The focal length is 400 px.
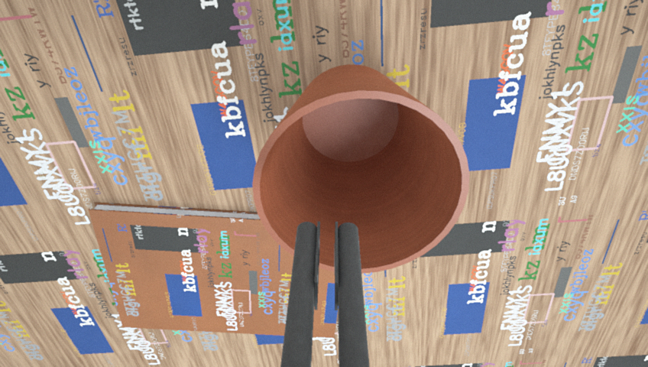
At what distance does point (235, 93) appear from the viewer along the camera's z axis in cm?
23.8

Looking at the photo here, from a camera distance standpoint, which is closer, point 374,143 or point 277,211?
point 277,211

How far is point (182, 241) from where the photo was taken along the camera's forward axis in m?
0.286

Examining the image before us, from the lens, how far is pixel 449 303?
33.1 cm

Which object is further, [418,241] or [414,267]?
[414,267]

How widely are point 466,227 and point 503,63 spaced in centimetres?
11.8

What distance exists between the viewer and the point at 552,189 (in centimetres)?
27.2

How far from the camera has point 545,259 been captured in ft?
1.001

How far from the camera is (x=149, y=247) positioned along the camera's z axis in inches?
11.37

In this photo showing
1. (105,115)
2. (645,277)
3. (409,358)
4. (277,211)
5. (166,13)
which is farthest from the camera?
(409,358)

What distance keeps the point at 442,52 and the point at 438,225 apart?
10.3cm

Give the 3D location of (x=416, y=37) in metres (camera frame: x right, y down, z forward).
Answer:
(0.051, -0.081, 0.220)

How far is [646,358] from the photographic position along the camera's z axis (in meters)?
0.367

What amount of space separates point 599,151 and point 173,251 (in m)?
0.298

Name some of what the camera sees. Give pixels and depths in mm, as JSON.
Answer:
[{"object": "cup", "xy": [361, 170], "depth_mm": 249}, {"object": "book", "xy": [200, 271], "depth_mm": 301}]

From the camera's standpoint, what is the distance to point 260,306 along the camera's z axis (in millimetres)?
321

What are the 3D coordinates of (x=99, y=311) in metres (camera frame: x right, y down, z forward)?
(-0.191, 0.109, 0.339)

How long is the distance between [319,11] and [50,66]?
0.158 m
